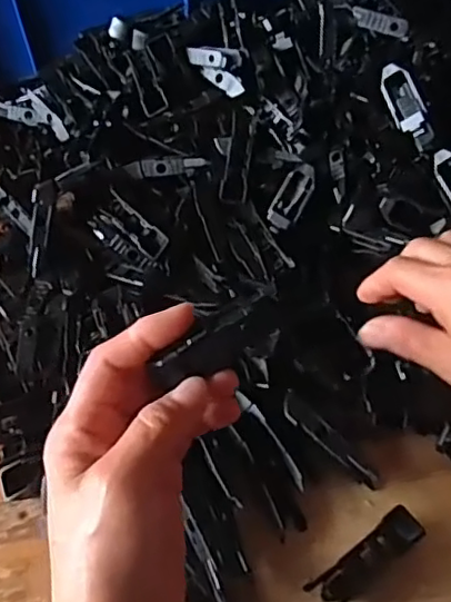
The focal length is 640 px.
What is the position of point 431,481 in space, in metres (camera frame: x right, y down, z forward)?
(0.115, 0.099, 0.377)

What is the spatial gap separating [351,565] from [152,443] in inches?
6.09

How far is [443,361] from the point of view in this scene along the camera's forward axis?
1.082 ft

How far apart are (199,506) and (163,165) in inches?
9.22

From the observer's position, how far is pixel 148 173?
458mm

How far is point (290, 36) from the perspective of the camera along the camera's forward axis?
456 mm

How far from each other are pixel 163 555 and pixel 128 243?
22.8cm

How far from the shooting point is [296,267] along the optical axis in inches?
16.49

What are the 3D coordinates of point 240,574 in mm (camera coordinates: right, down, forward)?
(7, 136, 340)

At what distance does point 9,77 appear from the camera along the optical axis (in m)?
0.570

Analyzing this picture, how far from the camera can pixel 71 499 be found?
25.2 cm

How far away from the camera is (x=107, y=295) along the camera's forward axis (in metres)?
0.411

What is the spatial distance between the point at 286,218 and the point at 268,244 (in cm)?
2.4

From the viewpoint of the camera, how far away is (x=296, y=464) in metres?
0.369

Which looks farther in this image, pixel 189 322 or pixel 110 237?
pixel 110 237

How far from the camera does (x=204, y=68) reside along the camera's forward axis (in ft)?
1.542

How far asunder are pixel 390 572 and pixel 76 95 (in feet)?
1.264

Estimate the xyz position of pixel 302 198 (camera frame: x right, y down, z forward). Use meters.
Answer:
(0.052, -0.071, 0.432)

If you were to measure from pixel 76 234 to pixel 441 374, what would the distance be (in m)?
0.261
